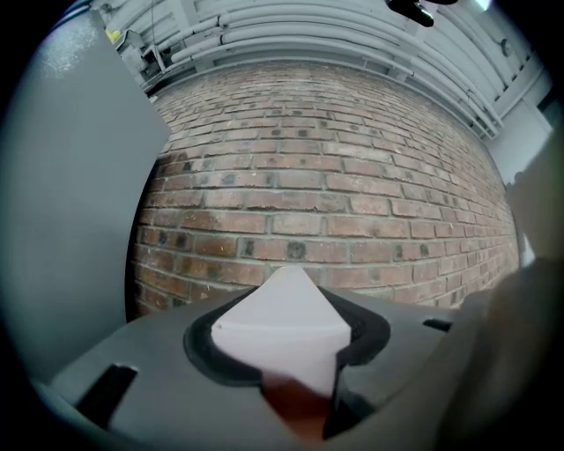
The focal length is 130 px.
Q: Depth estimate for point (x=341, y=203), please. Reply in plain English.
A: Relative to the camera, point (x=341, y=203) sits at a depth of 303 mm.
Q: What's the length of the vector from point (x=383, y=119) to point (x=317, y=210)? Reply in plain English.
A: The direct distance between point (x=383, y=119) and point (x=317, y=210) works out to 543 mm.
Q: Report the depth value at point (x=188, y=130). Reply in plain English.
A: Along the camera's viewing axis, point (x=188, y=130) is 406 mm out.
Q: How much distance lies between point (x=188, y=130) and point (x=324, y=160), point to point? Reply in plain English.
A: The distance separating point (x=188, y=130) and point (x=324, y=160) is roughly 546 mm.
